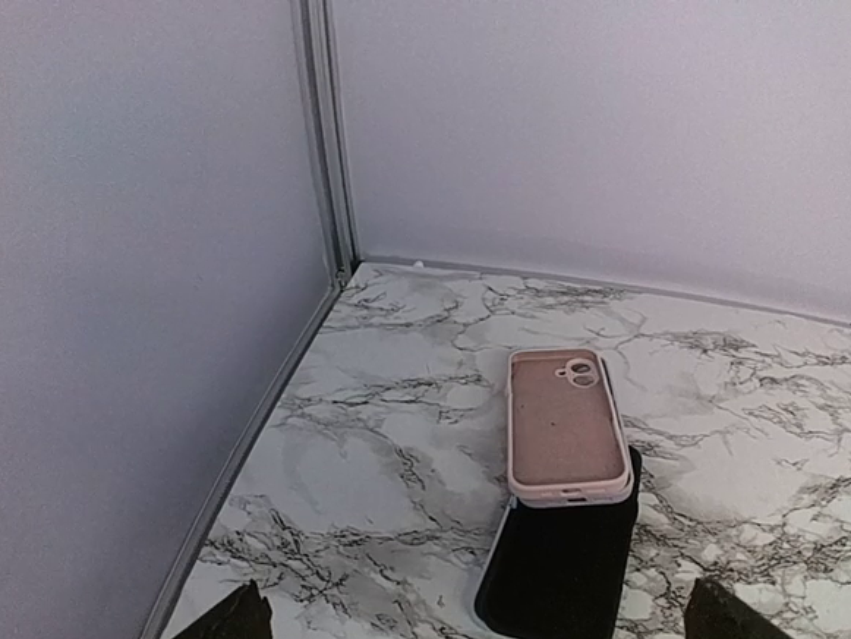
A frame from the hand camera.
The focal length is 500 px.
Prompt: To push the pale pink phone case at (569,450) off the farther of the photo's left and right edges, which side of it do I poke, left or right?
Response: Right

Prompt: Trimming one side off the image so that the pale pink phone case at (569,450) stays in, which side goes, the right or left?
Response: Left

